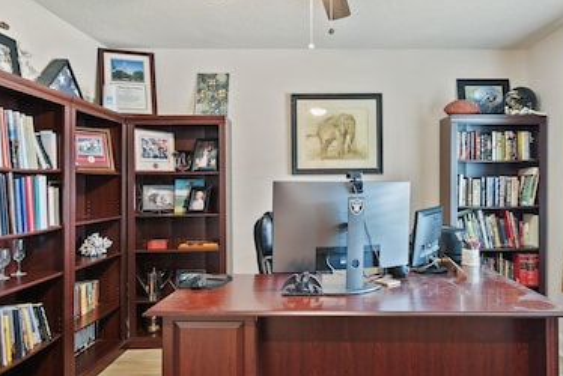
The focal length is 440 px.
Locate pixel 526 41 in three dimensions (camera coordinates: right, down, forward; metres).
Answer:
(2.06, -1.24, 3.49)

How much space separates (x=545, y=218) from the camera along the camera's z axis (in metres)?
3.31

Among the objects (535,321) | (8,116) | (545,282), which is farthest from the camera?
(545,282)

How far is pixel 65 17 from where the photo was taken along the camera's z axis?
3.32 m

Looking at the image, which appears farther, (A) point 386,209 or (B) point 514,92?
(B) point 514,92

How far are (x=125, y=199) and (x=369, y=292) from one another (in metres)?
2.30

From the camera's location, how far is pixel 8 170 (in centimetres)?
245

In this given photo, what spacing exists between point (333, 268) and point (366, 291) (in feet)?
0.61

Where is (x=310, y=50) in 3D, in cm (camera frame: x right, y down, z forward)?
(28, -120, 386)

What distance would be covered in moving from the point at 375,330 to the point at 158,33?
281 centimetres

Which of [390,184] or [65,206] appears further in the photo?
[65,206]

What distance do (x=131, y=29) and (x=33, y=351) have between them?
2.30 metres

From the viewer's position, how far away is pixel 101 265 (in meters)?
3.63

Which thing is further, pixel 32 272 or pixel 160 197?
pixel 160 197

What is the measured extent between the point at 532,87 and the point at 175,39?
3037 millimetres

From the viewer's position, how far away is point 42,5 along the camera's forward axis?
312 cm

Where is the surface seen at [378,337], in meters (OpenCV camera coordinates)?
(0.46, 0.70, 1.99)

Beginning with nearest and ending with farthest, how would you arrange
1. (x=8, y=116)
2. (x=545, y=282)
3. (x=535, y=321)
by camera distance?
(x=535, y=321) < (x=8, y=116) < (x=545, y=282)

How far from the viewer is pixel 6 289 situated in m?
2.40

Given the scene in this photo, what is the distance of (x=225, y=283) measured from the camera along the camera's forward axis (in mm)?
2314

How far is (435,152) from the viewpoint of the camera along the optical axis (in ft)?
12.3

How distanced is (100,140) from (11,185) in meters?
1.00

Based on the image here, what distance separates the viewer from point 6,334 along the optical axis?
247cm
